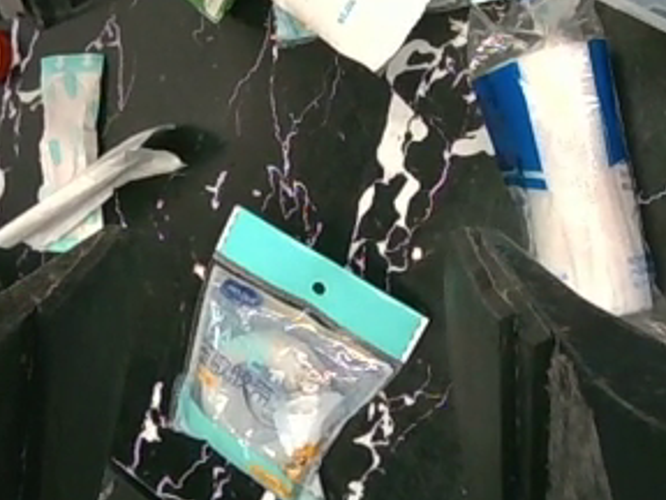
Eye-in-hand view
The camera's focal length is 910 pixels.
What's the 3D distance point (211, 373) to point (537, 366)? Give it in cm. Answer in a sentence.
It comes to 26.7 cm.
Point (461, 45) is how far from the camera? Give it in cm. Answer in a sentence.
It's about 30.4 cm away.
Give the depth of point (556, 24) relative to the camera. Give it in cm. Tell me briefly.
28.0 cm.
Are the camera and point (539, 390) more than 6 cm apart?
Yep
I'm checking: point (412, 228) further than 40 cm from the camera?
Nope
Along the viewing direction, how far away is point (211, 373)? Give it in cm. Tell me briefly.
34.6 cm, roughly.
Range to point (496, 281)? Give it in cm. Tell me briefly.
Roughly 11.5 cm.
Checking: how far is point (412, 228) from point (539, 390)? Give it in cm. Answer in a sentence.
I get 23.3 cm.
